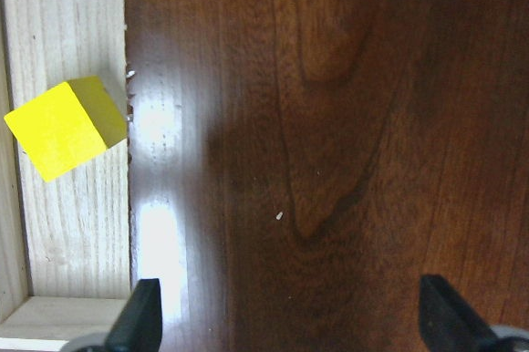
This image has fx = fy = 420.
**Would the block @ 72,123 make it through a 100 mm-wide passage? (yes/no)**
yes

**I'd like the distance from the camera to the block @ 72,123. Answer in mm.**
roughly 264 mm

